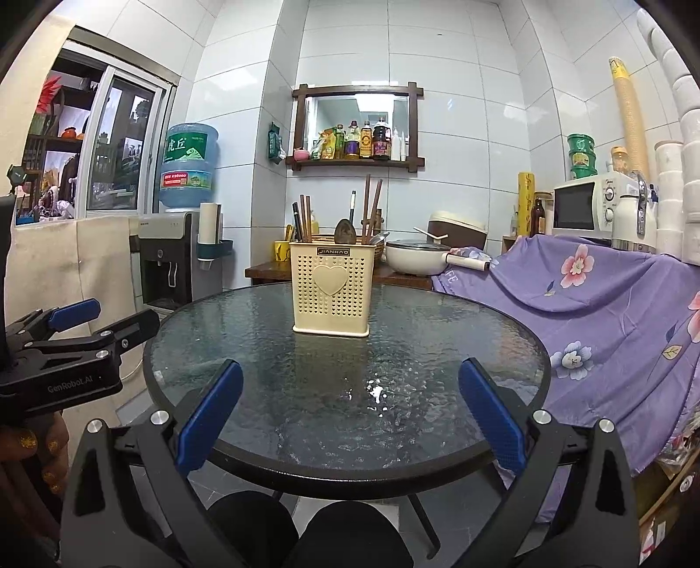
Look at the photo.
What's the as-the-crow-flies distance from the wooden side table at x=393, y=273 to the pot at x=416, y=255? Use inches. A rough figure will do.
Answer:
6
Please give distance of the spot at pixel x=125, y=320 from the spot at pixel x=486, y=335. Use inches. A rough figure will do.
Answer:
21
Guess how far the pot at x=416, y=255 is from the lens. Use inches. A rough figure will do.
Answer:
40
